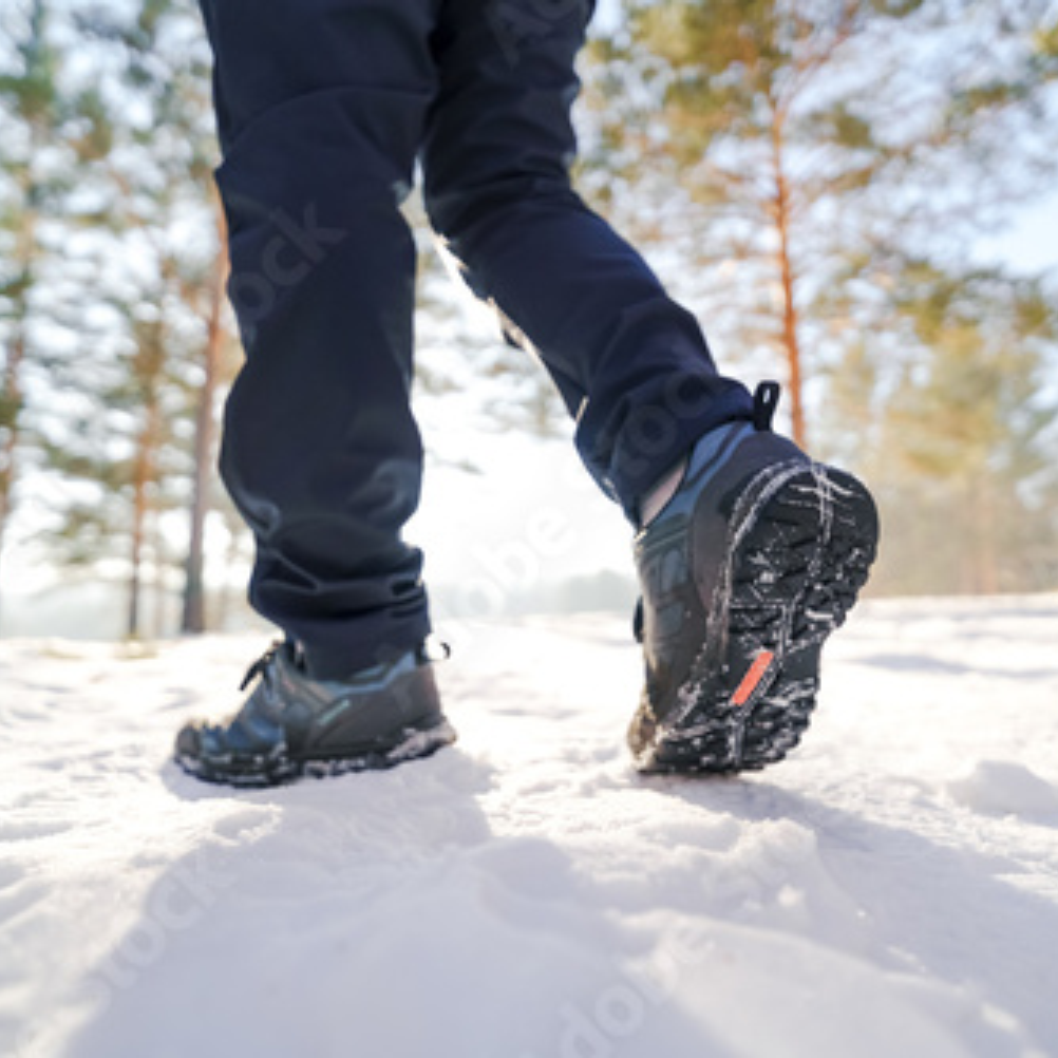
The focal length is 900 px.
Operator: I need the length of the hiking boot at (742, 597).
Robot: 27.0 cm.
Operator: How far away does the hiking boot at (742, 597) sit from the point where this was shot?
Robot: 61.0 cm.
